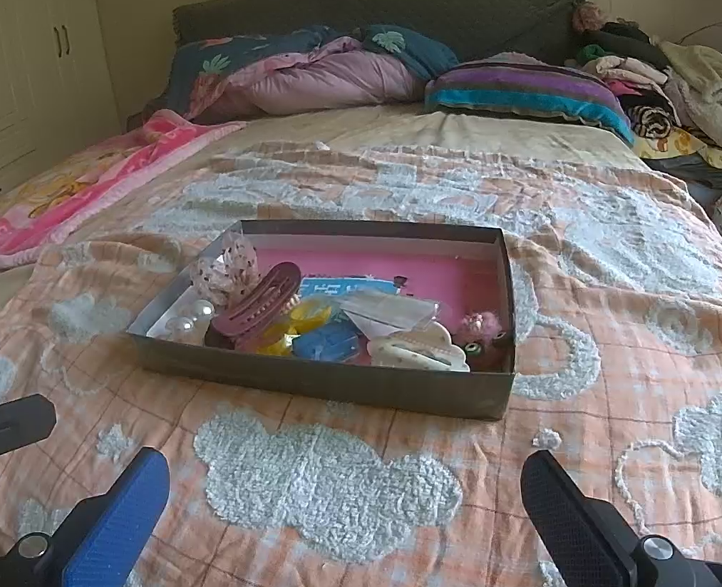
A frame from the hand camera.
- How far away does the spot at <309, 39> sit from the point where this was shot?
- Depth: 135 centimeters.
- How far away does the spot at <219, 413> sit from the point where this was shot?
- Depth: 30 centimeters.
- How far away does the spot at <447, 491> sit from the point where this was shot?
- Depth: 24 centimeters.
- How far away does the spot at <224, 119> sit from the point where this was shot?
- Depth: 139 centimeters.
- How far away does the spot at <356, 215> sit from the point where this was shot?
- Depth: 55 centimeters.
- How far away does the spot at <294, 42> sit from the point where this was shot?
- Depth: 133 centimeters.
